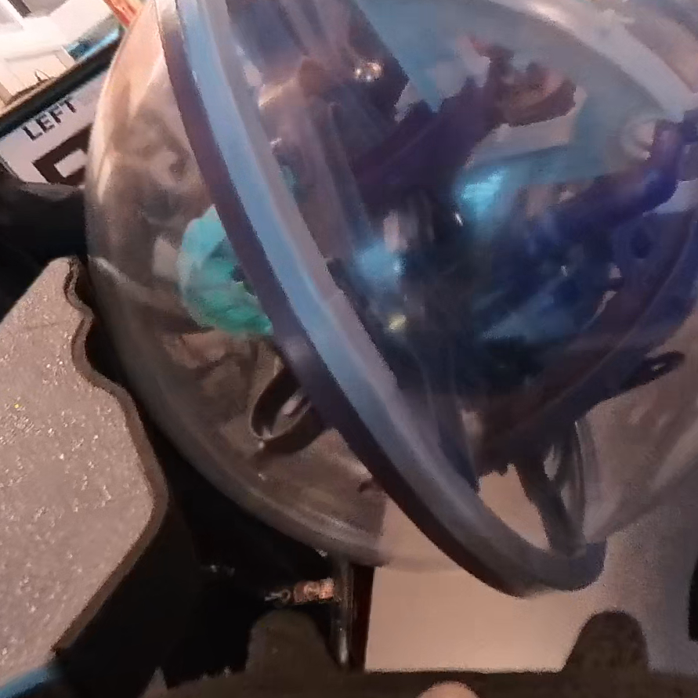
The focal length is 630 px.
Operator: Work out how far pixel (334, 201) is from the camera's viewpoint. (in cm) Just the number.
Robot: 9.8
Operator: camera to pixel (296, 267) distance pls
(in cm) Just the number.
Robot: 8.4
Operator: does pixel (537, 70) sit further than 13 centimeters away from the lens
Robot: Nope.
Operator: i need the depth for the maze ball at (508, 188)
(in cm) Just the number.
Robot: 9.8
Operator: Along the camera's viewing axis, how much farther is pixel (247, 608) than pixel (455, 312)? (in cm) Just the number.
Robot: 28.5
